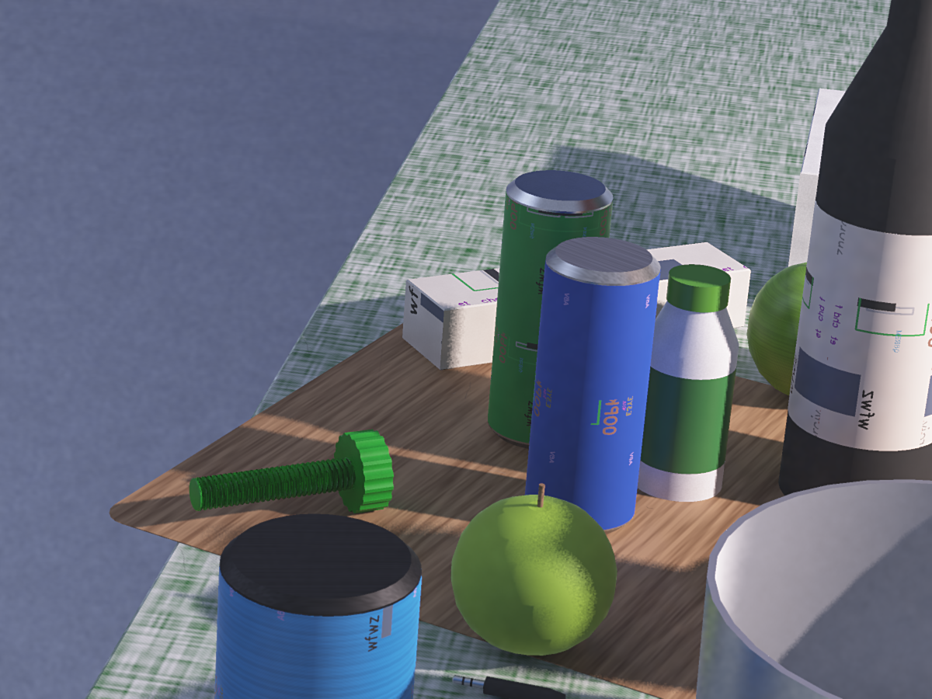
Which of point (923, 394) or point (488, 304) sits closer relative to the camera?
point (923, 394)

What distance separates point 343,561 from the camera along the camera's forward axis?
0.916m

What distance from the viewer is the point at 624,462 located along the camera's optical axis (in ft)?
3.859

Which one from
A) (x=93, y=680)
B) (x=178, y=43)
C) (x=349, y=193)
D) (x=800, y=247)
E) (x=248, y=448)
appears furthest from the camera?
(x=178, y=43)

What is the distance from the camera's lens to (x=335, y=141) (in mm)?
3764

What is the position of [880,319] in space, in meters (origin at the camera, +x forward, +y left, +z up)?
(1.179, -0.194, 0.014)

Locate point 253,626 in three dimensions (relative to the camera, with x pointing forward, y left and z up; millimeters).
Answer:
(897, 76, -99)

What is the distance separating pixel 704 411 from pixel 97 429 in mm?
1660

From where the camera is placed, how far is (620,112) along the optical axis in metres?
1.809

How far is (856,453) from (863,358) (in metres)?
0.049

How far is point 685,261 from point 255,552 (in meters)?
0.569

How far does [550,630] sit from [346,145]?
274.0 cm

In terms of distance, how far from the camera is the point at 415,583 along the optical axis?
0.912 metres

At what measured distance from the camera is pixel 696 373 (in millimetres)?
1203

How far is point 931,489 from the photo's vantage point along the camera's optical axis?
39.36 inches

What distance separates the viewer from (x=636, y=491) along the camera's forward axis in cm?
119.8

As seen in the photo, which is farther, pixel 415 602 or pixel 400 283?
pixel 400 283
